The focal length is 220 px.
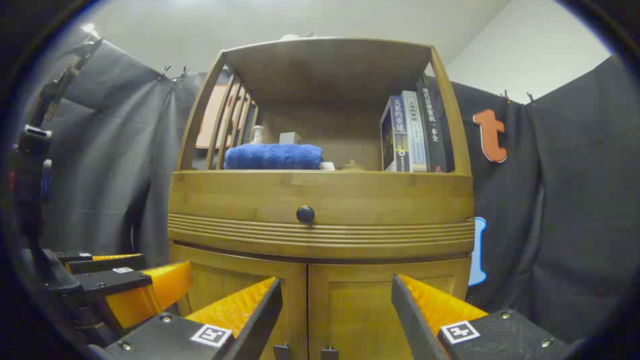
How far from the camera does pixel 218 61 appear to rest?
18.72 inches

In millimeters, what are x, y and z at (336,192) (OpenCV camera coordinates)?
(24, 20, 307)

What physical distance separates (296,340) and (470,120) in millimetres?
1013

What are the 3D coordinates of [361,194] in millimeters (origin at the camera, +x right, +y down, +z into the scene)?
(59, 23, 302)

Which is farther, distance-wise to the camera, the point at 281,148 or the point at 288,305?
the point at 281,148

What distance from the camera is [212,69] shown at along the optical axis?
0.454 metres

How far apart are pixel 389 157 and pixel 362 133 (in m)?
0.231

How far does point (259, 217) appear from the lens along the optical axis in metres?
0.307

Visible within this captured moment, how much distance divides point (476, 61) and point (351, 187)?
2005mm

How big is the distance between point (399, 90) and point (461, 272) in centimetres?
61.5

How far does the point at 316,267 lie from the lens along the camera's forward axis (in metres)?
0.280

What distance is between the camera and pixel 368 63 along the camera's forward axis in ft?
1.720

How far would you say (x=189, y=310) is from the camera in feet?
0.889

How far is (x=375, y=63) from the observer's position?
523mm

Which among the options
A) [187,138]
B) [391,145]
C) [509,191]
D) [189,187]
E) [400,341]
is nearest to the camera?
[400,341]

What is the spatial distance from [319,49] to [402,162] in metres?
0.411

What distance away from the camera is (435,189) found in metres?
0.292

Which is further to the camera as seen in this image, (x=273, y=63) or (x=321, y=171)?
(x=273, y=63)

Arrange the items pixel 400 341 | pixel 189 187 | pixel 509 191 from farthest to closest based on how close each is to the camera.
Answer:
pixel 509 191
pixel 189 187
pixel 400 341

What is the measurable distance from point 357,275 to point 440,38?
2362mm

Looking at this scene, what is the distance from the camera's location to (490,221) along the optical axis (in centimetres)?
61.2

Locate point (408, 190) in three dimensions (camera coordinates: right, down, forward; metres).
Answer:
(0.128, 0.016, 0.296)

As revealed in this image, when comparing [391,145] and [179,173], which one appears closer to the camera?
[179,173]
